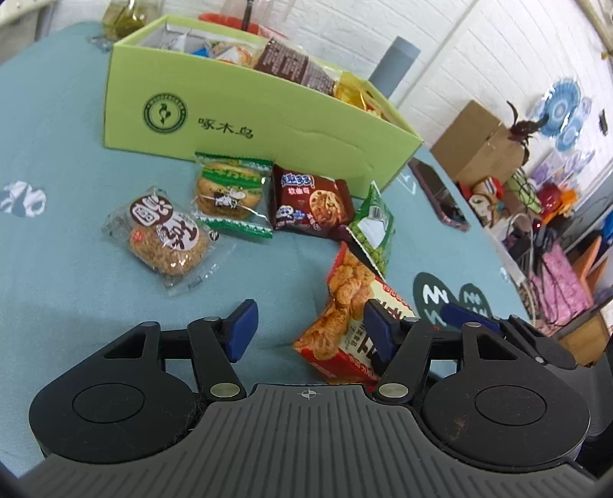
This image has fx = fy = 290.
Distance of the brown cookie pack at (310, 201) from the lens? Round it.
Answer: 22 centimetres
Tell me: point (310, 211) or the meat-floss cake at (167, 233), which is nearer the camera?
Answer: the meat-floss cake at (167, 233)
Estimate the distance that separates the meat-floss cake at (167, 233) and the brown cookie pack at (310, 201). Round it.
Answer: 12 centimetres
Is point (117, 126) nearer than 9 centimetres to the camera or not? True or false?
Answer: false
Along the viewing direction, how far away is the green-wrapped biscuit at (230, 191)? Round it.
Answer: 19 centimetres
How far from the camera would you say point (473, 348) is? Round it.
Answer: 8 centimetres
